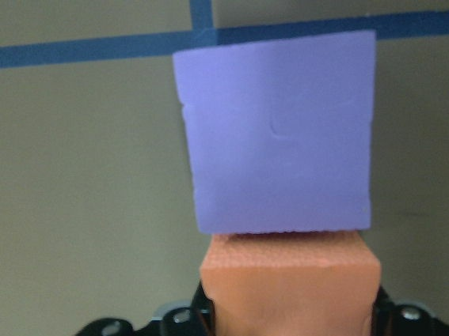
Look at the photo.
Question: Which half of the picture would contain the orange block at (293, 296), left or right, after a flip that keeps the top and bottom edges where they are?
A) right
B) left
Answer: B

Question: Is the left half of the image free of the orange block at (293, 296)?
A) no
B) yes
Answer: B

